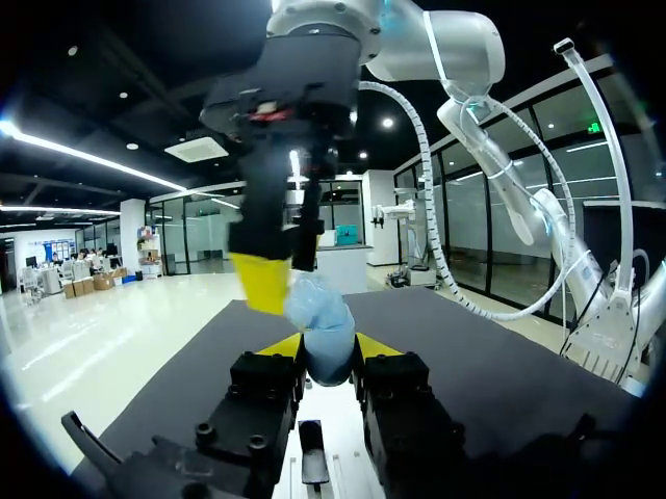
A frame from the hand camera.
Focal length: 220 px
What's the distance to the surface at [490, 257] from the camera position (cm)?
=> approx. 242.9 cm
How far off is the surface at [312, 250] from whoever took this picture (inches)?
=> approx. 7.6 in
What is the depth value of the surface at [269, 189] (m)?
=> approx. 0.085 m
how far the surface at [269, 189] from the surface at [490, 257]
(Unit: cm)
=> approx. 315.7 cm
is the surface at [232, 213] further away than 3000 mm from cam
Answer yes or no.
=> yes
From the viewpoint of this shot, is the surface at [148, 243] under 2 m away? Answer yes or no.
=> no
